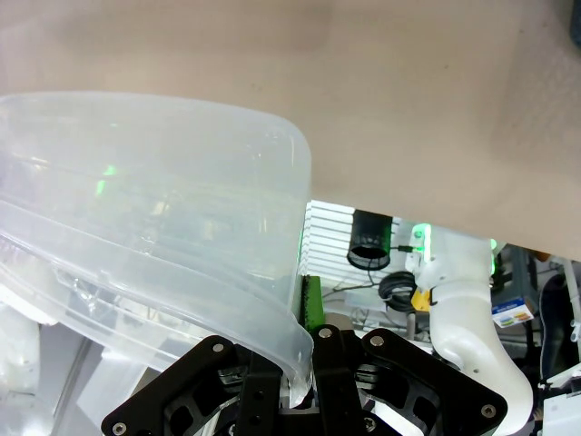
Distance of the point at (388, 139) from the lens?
Around 328 mm.
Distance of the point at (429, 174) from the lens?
Around 350 mm.
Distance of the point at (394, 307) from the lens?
Around 848 mm.
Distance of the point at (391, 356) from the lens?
Around 95 mm.
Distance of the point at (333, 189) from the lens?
Around 406 mm.
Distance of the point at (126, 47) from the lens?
Around 297 mm.
